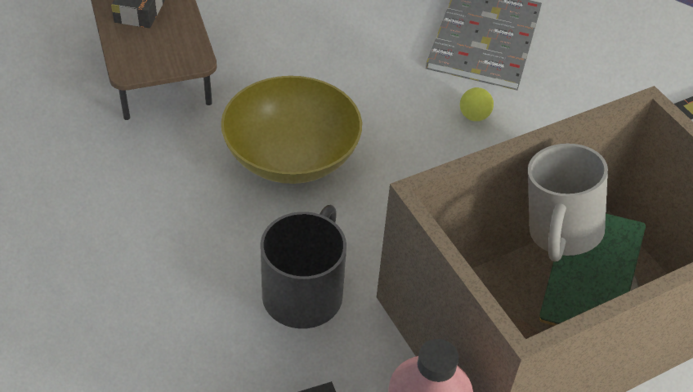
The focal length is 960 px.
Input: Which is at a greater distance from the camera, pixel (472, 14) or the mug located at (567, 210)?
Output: pixel (472, 14)
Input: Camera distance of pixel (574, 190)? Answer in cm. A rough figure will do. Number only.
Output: 91
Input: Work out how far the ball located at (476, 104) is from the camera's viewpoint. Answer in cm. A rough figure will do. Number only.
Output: 111
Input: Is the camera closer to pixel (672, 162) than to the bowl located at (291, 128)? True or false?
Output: True.
